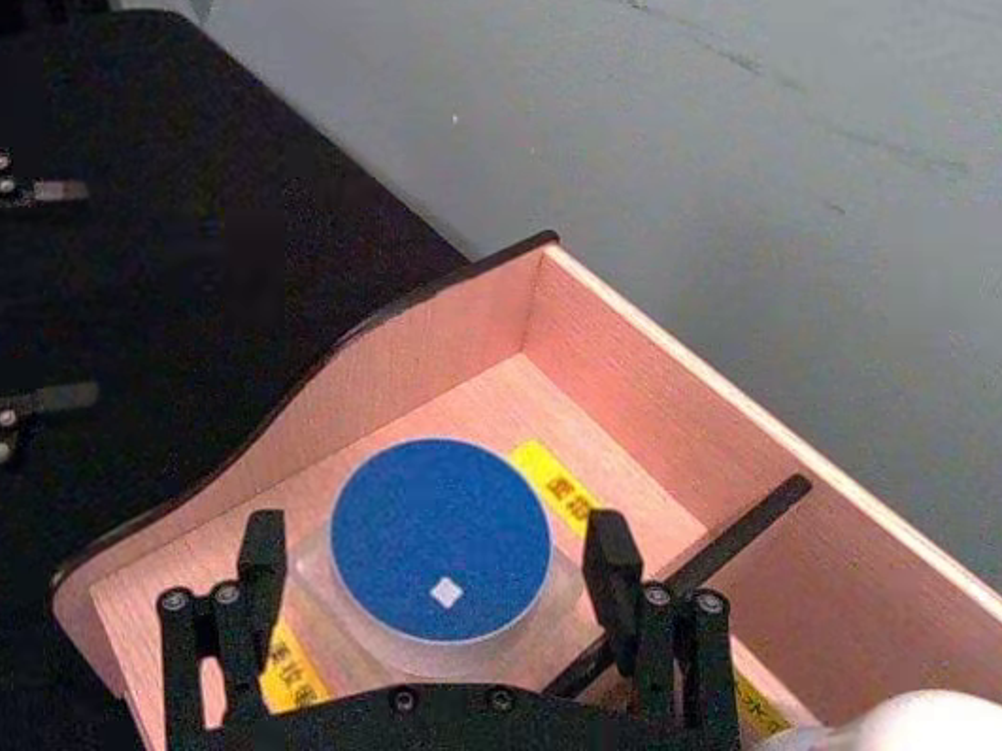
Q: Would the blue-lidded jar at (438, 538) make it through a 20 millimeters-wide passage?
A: no
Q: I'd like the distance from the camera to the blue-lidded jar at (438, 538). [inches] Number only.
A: 6.8
